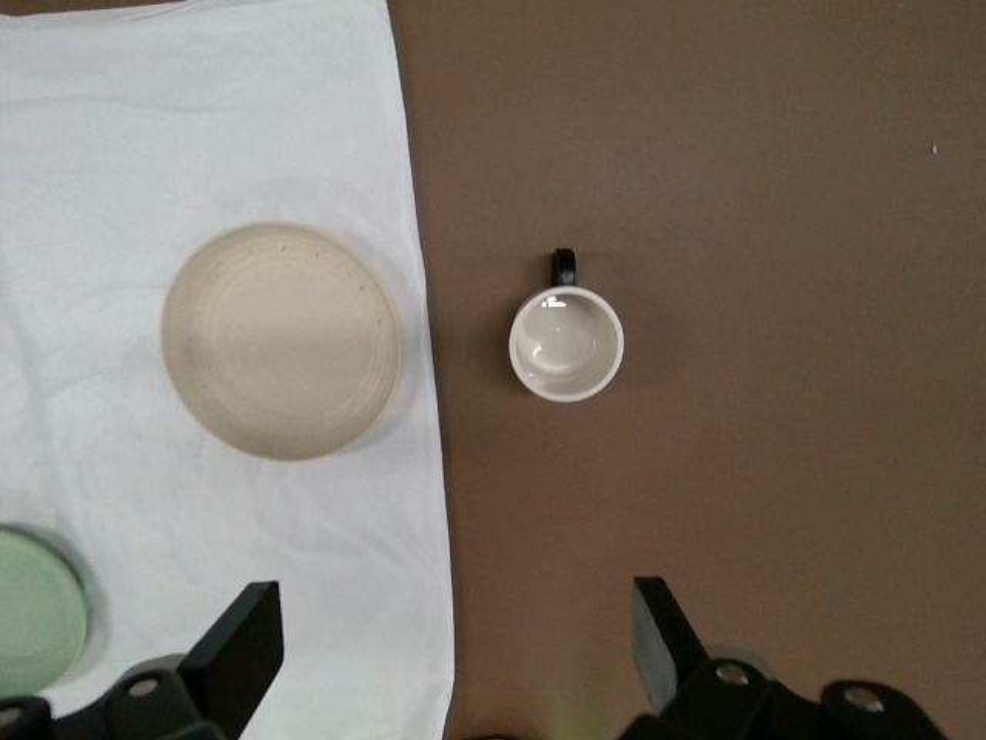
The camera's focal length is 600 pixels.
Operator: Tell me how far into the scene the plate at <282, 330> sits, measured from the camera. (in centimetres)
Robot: 57.1 centimetres.
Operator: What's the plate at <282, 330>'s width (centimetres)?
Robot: 22.3 centimetres.
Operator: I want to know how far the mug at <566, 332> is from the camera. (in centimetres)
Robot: 57.2 centimetres.
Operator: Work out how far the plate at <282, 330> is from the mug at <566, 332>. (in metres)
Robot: 0.272 metres.
